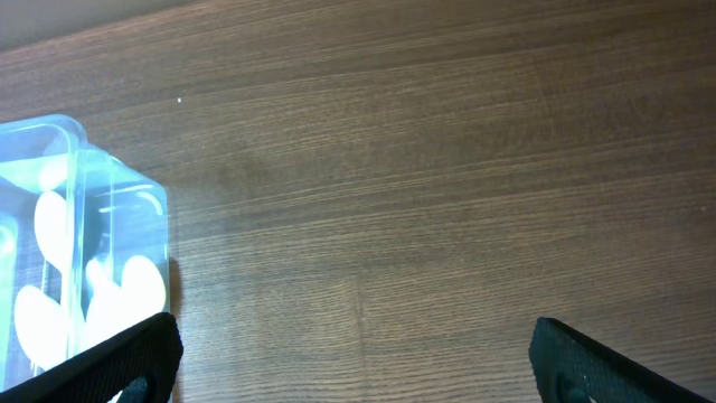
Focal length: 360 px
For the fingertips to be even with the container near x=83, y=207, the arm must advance 18.9 cm.
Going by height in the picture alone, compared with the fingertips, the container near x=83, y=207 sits higher.
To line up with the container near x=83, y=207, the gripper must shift left.
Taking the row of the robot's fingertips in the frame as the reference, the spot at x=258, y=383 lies below it.
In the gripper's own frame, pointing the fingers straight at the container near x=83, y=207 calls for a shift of 22.2 cm left and 5.6 cm down.
